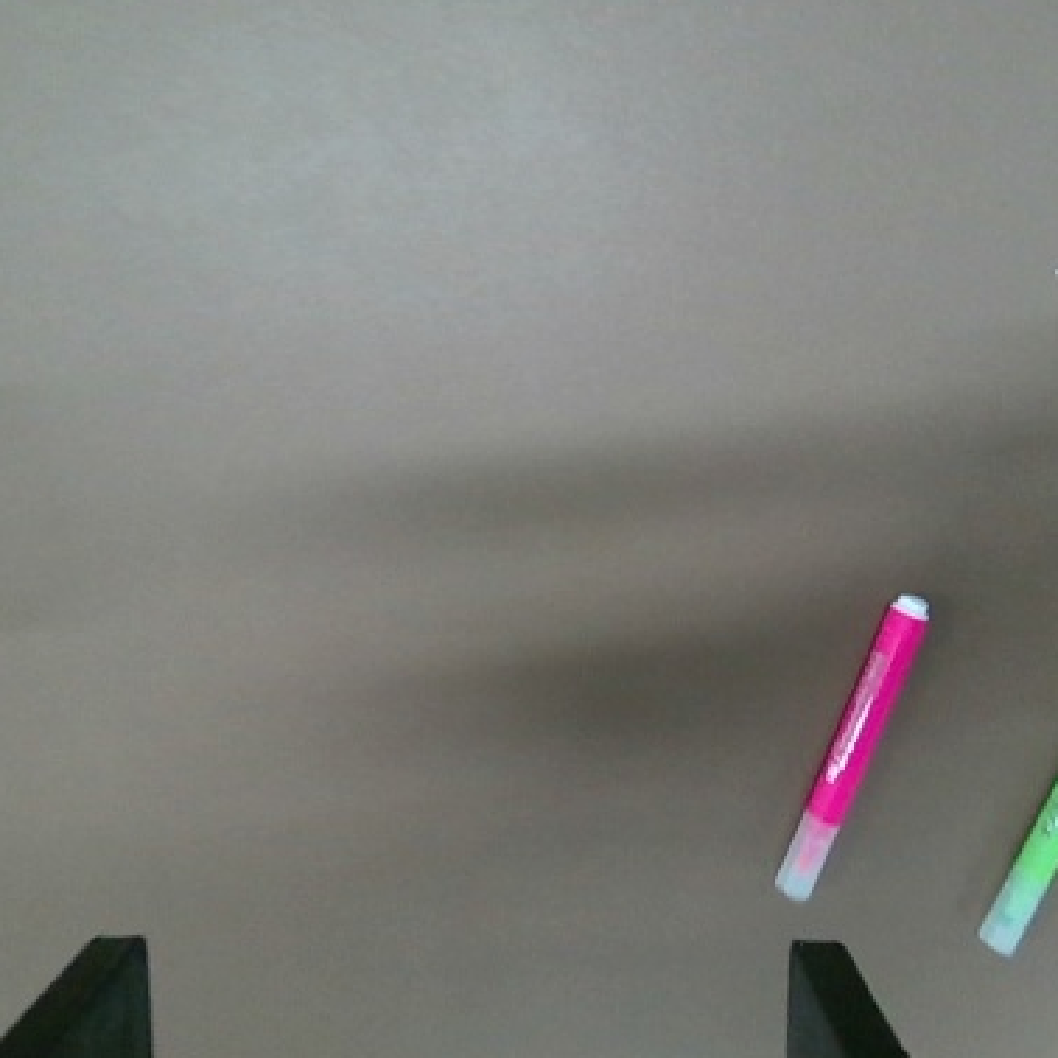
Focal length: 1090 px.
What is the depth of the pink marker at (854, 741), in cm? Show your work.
Real size ≈ 13.7 cm
Edge pixels: (788, 897), (917, 596)
Apparent size = √((917 − 788)² + (897 − 596)²) = 327 px
Distance from the camera = focal length × real size / apparent size = 1090 × 13.7 / 327 = 45.7 cm
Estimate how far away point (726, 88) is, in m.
0.376
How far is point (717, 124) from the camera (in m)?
0.379
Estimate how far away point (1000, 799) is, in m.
0.444
